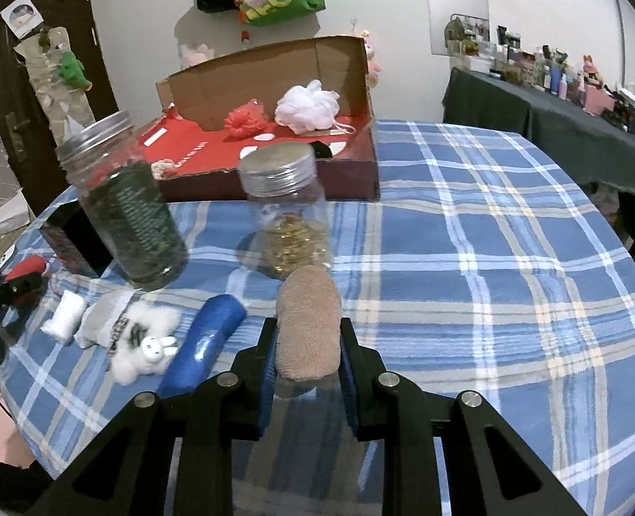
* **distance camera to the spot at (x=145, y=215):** 15.3 centimeters
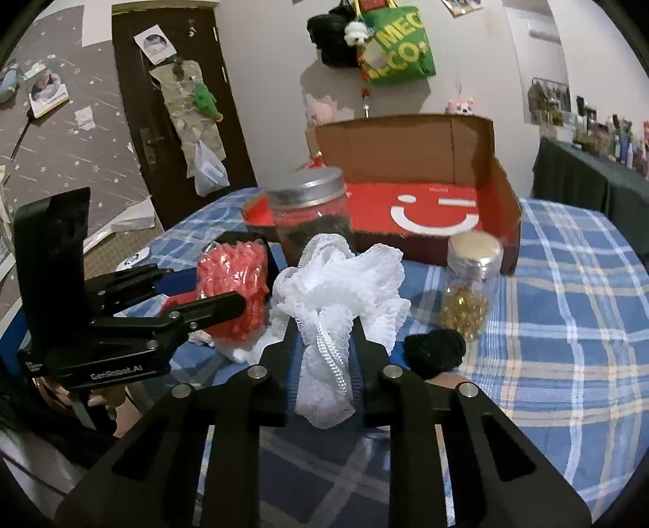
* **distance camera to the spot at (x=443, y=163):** 40.5 centimeters
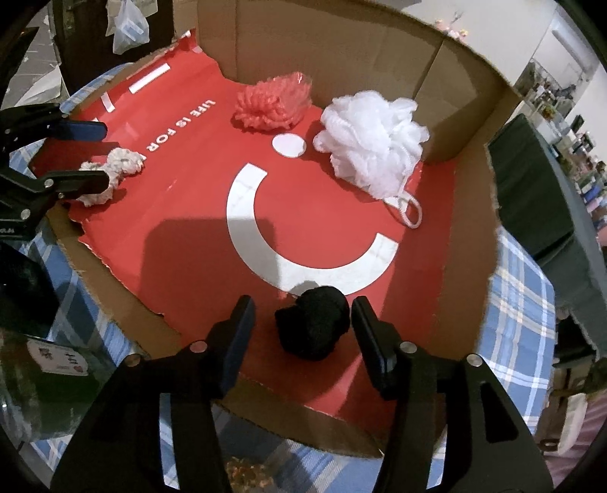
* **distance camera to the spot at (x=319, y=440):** 8.1 centimeters
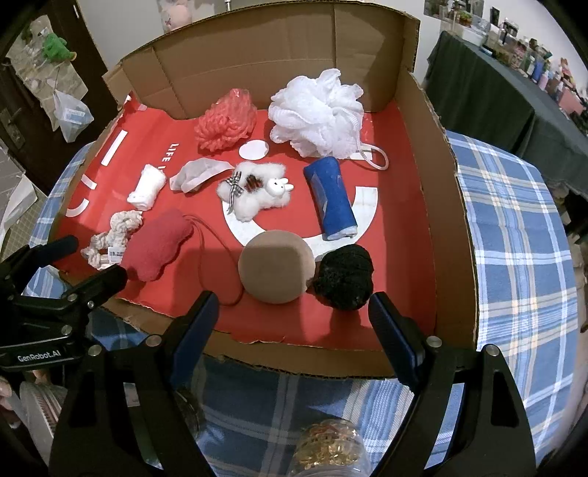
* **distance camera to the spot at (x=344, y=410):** 11.5 centimeters
